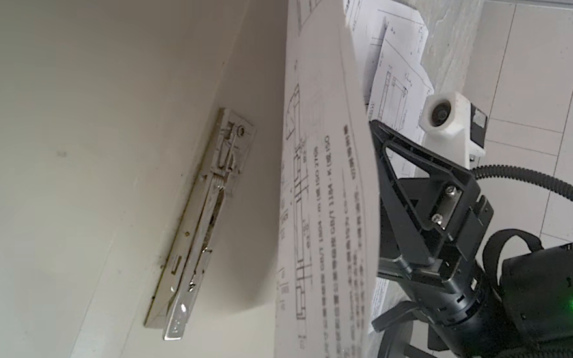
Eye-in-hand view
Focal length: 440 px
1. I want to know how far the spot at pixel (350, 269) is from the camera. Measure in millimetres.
97
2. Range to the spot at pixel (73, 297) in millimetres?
176
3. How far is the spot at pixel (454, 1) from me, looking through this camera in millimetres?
513
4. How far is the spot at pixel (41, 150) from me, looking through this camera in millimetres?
151
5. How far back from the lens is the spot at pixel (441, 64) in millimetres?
538
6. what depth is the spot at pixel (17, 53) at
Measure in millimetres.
137
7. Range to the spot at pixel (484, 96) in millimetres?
722
